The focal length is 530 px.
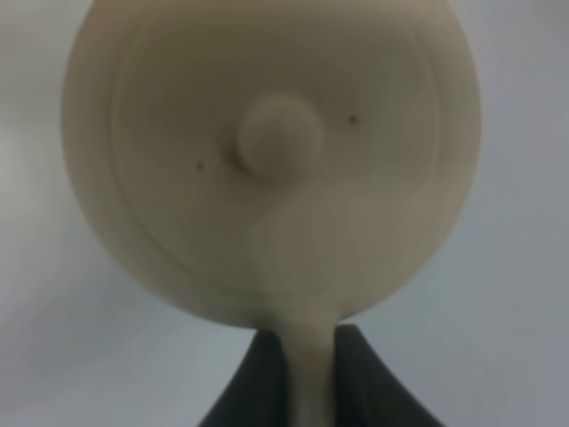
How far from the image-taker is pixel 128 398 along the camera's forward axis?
0.213 meters

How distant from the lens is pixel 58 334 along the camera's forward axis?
6.98 inches

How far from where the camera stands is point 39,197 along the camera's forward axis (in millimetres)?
160

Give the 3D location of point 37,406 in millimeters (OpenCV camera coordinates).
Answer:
(-80, 62, 177)

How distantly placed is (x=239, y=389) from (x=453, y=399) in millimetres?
226

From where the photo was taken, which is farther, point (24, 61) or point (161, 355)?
point (161, 355)

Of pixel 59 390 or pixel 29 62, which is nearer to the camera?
pixel 29 62

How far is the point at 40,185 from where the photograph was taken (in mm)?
159

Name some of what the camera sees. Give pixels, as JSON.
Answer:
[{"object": "brown teapot", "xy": [267, 170]}]

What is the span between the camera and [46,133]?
157 mm

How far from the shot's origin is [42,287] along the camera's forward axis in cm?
16.8

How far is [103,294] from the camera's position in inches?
7.46

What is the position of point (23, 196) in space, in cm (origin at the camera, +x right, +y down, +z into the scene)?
(-7.5, -0.6, 15.6)

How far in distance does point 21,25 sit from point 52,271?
0.239ft

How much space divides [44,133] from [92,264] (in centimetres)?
4.8

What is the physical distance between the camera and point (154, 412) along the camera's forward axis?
0.229m

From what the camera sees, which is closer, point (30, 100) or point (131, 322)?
point (30, 100)

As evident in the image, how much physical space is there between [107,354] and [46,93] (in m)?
0.096
